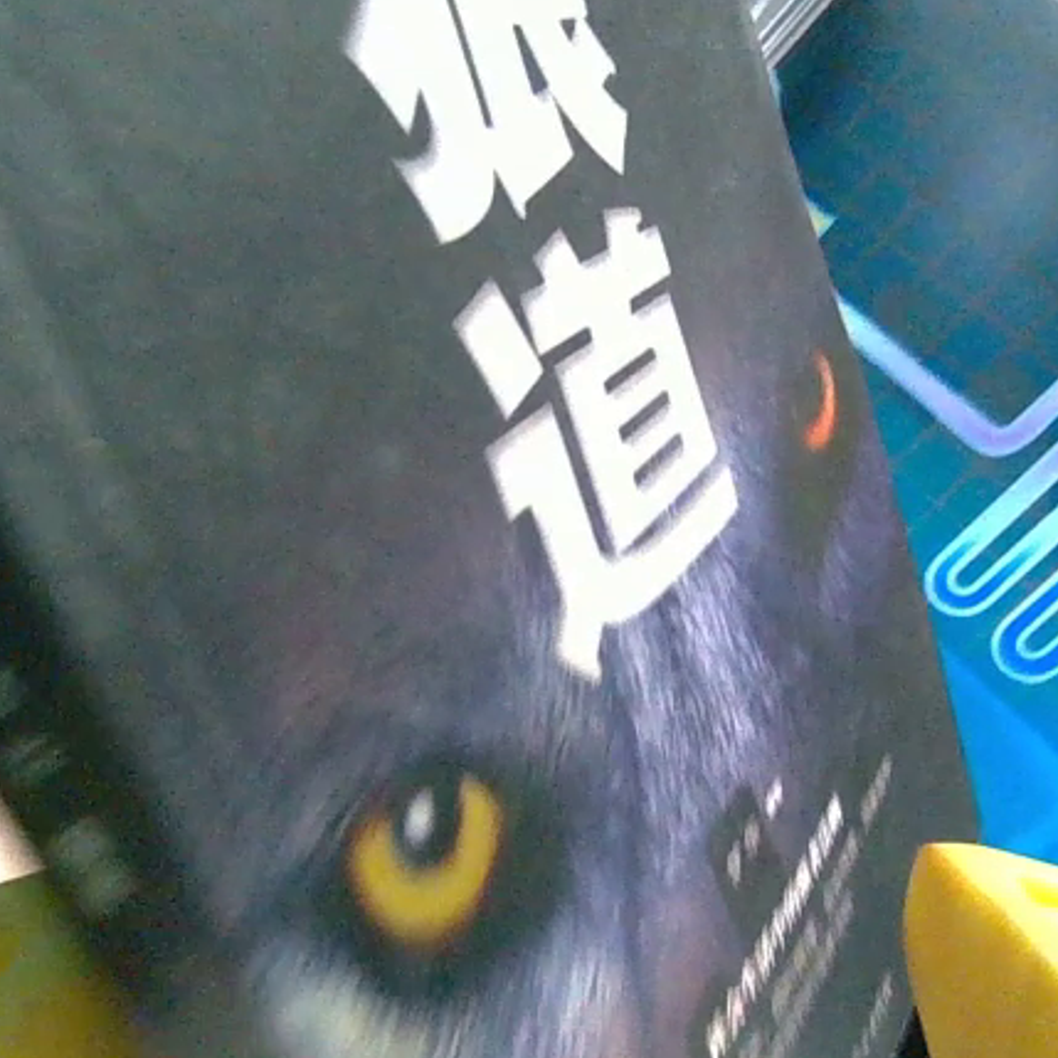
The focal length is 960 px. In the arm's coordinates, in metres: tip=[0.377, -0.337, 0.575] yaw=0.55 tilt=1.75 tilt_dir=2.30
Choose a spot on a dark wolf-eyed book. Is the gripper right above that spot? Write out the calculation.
Dark wolf-eyed book: at (368, 516)
Spot straight below the gripper: (565, 893)
Gap right in the image ≈ -0.038 m
Gap up in the image ≈ -0.008 m (as if seen from straight overhead; perspective puts the point's pixel above the landing spot)
Image right, in the arm's axes = (cos(yaw), sin(yaw)) = (cos(0.55), sin(0.55)) = (0.853, 0.523)
Image up, in the arm's axes = (-sin(yaw), cos(yaw)) = (-0.523, 0.853)
Move = gap right · image right + gap up · image up = -0.038 · (0.853, 0.523) + (-0.008) · (-0.523, 0.853) = (-0.028, -0.027) m
Target = tip + move = (0.377, -0.337) + (-0.028, -0.027) = (0.349, -0.364) m
Distance to move = √((-0.028)² + (-0.027)²) = 0.039 m
Lined up (within 0.02 m)? 0.039 ≥ 0.02, so no
